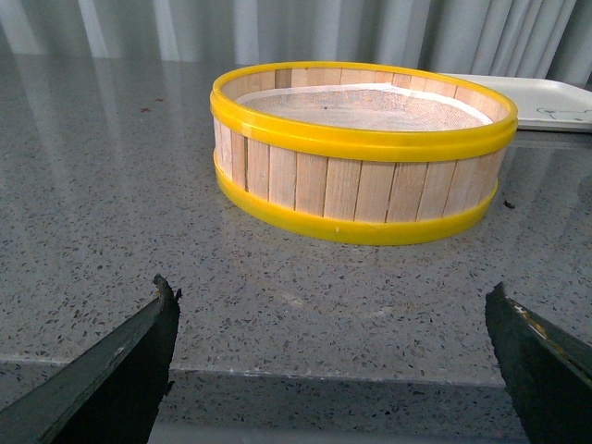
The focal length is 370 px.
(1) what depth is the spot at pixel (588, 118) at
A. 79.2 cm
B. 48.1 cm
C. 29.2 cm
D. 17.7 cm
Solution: B.
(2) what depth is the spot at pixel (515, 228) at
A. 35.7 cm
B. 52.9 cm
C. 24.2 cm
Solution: C.
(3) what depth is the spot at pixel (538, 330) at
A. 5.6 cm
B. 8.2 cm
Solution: B.
